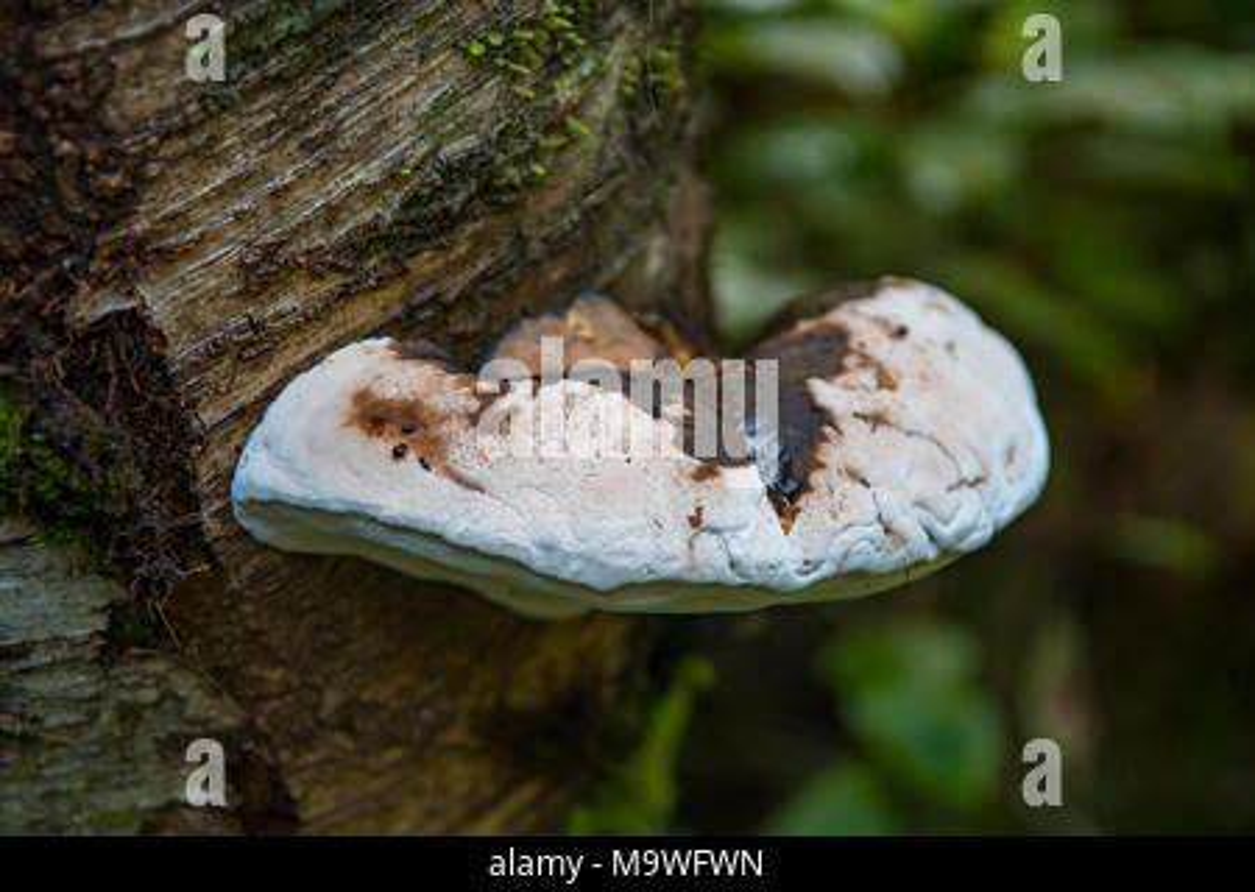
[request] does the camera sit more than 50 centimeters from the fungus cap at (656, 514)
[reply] Nope
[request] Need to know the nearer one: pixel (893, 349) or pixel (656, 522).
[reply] pixel (656, 522)
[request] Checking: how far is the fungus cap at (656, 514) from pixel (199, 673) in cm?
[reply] 10.7
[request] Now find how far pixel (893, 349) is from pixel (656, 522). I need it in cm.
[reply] 7.7
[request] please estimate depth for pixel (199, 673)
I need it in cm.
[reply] 31.6
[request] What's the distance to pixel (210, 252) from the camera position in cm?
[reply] 29.0
